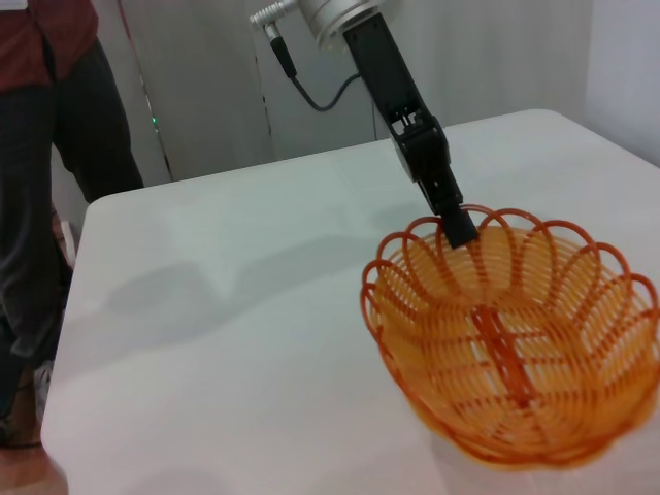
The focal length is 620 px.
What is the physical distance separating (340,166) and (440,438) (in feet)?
1.430

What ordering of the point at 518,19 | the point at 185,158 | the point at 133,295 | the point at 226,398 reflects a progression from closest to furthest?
the point at 226,398
the point at 133,295
the point at 518,19
the point at 185,158

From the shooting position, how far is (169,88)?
173.1 cm

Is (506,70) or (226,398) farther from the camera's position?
(506,70)

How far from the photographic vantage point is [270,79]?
5.867 feet

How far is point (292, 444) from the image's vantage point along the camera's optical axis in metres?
0.406

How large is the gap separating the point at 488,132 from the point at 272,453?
559 millimetres

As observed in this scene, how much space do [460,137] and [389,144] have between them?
93mm

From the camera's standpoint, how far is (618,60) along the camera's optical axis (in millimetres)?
754

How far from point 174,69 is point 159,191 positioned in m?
1.061

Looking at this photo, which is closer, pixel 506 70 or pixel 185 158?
pixel 506 70

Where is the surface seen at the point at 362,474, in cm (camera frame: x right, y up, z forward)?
(1.6, -13.7, 38.3)

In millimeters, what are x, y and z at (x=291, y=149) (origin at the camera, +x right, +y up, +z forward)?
(-141, 310, 1929)

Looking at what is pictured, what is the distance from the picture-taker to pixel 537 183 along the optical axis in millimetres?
688

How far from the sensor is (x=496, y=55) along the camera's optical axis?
1187 mm

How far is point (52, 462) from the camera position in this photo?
416 millimetres

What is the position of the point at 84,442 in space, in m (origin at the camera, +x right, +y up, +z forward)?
(-0.171, -0.131, 0.426)

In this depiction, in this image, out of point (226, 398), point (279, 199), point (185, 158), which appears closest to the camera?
point (226, 398)

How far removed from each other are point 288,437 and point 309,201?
337 mm

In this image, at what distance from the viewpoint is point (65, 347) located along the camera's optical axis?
0.518 metres

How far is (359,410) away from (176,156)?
1.548 meters

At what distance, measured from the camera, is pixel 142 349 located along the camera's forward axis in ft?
1.657

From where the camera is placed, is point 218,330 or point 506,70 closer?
point 218,330
